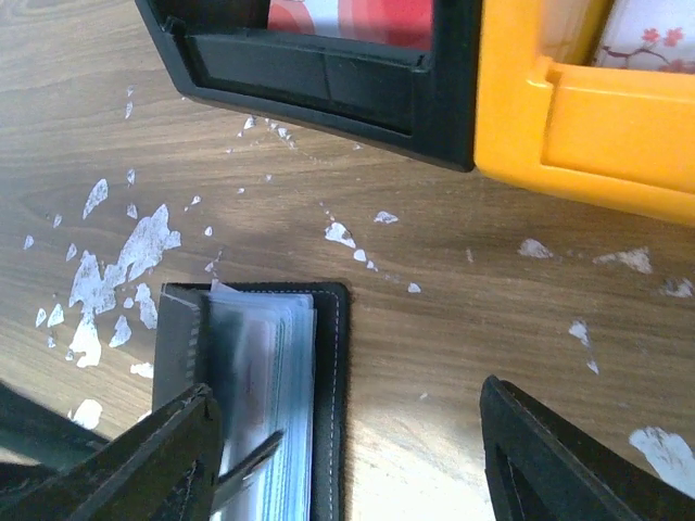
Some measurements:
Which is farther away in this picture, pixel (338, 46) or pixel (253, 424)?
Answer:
Pixel (253, 424).
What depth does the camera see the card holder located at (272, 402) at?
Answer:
137 mm.
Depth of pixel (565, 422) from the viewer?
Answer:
72 mm.
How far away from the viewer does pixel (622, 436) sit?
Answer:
109 mm.
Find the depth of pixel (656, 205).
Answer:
84 mm.
